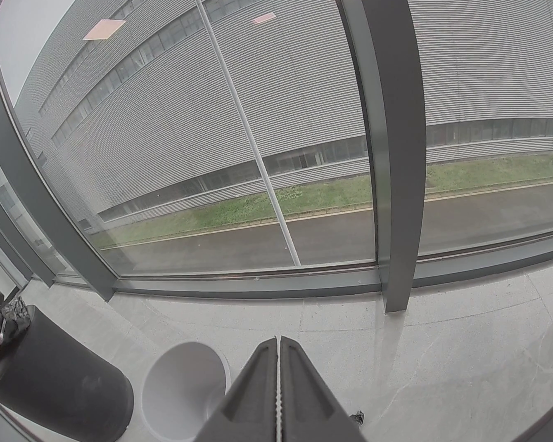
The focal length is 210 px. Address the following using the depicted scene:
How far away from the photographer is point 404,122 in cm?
27.9

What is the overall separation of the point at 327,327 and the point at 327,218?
32.5cm

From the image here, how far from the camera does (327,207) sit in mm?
583

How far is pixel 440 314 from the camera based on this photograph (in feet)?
1.610

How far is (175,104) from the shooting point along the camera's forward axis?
18.86 inches

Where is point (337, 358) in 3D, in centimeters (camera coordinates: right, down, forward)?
(16.7, 37.3, 51.0)

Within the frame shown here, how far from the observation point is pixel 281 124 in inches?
18.77

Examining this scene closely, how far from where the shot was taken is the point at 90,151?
1.979 feet

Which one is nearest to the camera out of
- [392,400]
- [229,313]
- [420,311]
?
[392,400]

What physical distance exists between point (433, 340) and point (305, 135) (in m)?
0.628

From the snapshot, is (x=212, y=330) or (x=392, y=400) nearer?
(x=392, y=400)

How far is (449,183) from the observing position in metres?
0.477

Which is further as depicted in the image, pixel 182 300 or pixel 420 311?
pixel 182 300

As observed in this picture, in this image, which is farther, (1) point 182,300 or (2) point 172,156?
(1) point 182,300

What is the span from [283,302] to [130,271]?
87.1 cm

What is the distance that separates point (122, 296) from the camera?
99.9 cm

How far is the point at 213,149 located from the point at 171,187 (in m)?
0.211

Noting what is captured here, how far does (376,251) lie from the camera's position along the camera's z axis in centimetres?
62.2

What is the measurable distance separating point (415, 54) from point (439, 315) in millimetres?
632

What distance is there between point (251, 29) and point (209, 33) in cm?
9.8

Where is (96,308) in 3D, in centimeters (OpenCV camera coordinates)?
(-108.1, 52.0, 98.1)

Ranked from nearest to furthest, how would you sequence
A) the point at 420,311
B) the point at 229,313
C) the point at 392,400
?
the point at 392,400
the point at 420,311
the point at 229,313

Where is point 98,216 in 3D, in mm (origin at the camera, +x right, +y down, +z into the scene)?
(-805, -25, 797)
